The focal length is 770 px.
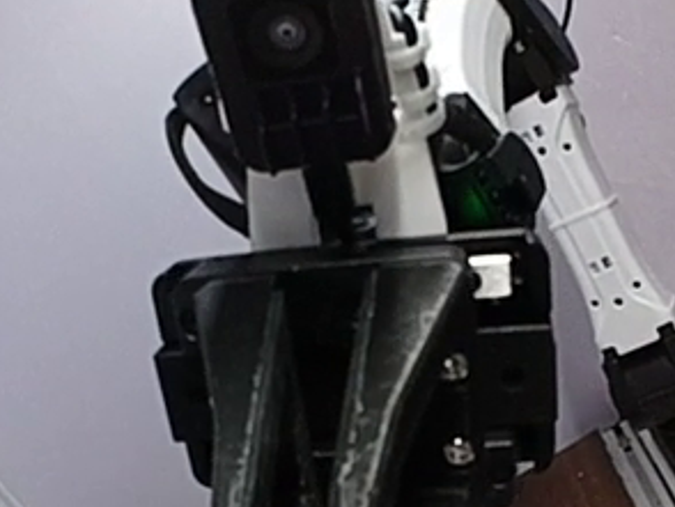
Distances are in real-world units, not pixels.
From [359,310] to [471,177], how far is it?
0.147 meters

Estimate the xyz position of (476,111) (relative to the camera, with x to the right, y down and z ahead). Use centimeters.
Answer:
(5.9, -6.2, 32.8)

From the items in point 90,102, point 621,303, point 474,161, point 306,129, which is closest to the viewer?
point 306,129

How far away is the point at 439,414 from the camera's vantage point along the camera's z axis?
0.175 metres

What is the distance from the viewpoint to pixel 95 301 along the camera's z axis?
81.5 centimetres

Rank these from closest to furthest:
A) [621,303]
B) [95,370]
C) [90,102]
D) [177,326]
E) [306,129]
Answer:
[306,129] < [177,326] < [621,303] < [90,102] < [95,370]

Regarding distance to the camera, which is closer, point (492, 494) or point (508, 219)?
point (492, 494)

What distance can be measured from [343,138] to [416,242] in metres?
0.040

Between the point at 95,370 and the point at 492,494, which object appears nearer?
the point at 492,494

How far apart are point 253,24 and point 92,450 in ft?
2.679

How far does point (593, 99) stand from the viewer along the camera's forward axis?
718 millimetres

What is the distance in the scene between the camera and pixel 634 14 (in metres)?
0.692

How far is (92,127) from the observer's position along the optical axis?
30.04 inches

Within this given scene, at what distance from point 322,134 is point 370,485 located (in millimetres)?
76

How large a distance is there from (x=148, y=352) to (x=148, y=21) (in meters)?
0.351

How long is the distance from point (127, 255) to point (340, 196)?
0.653 meters

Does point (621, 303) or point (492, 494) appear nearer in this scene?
point (492, 494)

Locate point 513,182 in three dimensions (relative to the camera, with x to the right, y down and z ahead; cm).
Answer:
(7.0, -2.9, 30.5)

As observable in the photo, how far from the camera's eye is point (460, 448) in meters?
0.177

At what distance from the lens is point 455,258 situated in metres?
0.168

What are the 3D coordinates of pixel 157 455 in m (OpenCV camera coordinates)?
(-0.211, 0.231, 0.860)

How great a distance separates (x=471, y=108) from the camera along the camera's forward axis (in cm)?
32.7

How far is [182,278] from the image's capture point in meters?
0.186
